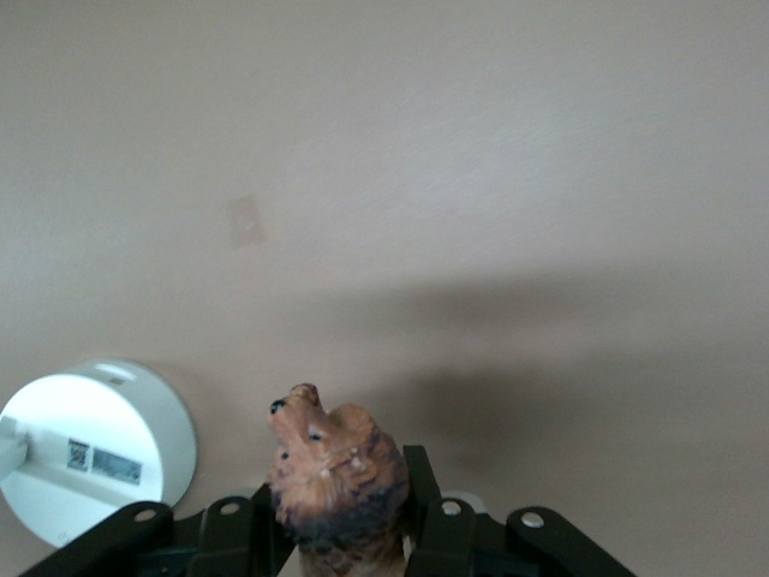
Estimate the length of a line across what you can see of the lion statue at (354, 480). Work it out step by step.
True size ≈ 3.3 cm
Opposite edges: (268, 480), (407, 480)
Apparent size = 407 - 268 = 139 px
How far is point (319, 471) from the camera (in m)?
0.099
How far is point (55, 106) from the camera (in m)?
0.292
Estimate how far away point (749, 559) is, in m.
0.259
